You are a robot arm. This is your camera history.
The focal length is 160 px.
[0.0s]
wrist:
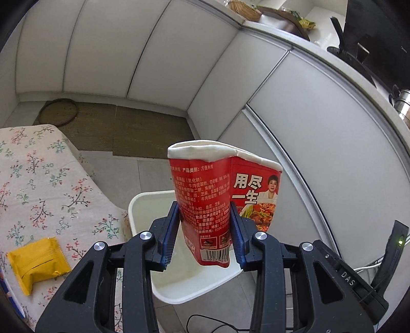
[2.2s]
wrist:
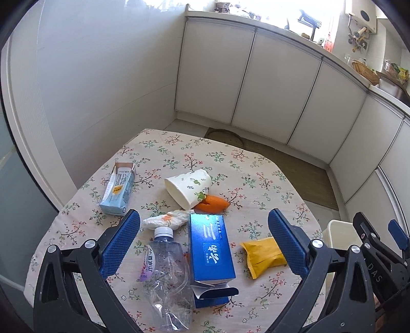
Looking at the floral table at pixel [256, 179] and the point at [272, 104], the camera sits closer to the floral table at pixel [256, 179].
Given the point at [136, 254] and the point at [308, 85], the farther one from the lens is the point at [308, 85].
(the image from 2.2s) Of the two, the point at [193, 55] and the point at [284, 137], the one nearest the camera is the point at [193, 55].
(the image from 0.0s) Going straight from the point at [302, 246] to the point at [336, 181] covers 39.8 cm.
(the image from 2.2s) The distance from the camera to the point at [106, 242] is 6.6 cm.
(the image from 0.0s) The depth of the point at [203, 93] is 85.2 cm.
